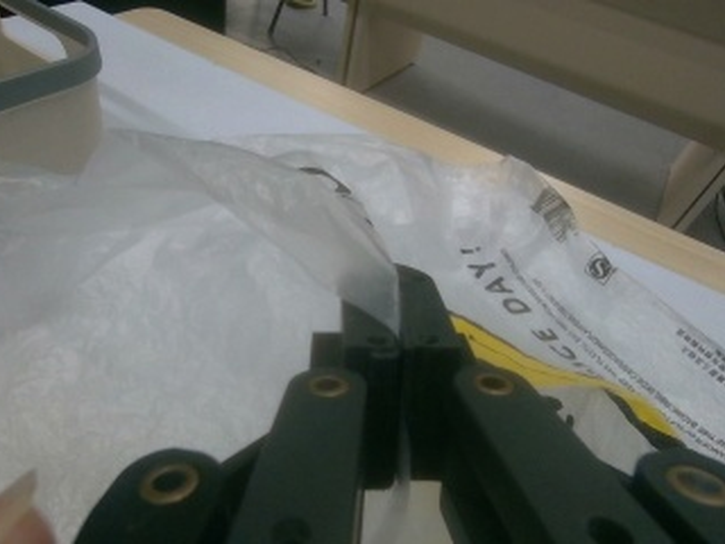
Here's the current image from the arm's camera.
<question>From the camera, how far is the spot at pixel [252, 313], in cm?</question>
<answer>roughly 27.5 centimeters</answer>
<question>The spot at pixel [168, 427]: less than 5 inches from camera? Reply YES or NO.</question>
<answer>NO</answer>
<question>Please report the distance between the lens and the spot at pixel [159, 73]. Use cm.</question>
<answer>roughly 45.3 centimeters</answer>
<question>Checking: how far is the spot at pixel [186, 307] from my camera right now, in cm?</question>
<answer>roughly 27.0 centimeters</answer>
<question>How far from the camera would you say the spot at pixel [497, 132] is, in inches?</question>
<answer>roughly 75.4 inches</answer>
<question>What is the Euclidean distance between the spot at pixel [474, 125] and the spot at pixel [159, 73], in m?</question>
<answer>roughly 1.639 meters</answer>
